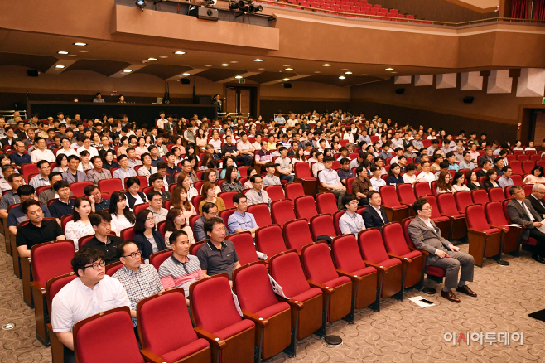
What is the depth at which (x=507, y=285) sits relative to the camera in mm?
4180

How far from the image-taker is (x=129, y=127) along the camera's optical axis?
9.04 m

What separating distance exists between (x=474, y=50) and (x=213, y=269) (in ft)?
32.9

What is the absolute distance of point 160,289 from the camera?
9.04 ft

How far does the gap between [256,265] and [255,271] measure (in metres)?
0.04

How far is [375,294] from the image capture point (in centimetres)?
357

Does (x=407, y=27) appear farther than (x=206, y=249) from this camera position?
Yes

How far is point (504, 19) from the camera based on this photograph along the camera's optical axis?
10.1 meters

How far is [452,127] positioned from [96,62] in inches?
438

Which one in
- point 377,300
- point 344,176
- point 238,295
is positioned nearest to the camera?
point 238,295

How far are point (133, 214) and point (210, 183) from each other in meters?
0.81

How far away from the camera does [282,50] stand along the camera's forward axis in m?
9.24

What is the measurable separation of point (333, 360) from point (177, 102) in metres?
13.4

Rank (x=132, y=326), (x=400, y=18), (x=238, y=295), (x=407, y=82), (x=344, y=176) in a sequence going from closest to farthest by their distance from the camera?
(x=132, y=326) → (x=238, y=295) → (x=344, y=176) → (x=400, y=18) → (x=407, y=82)

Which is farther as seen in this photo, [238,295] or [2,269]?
[2,269]

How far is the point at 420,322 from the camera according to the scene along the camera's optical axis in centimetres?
340

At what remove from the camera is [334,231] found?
14.4 feet

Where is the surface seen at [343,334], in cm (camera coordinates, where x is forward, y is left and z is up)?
(319, -55, -118)

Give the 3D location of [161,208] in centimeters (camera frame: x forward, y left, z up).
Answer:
(407, 110, -27)

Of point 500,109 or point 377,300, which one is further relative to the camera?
point 500,109

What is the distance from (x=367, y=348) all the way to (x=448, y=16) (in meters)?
11.9

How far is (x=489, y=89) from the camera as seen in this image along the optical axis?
1199 centimetres

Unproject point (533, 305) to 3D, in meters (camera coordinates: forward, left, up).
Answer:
(3.76, -2.38, -1.13)
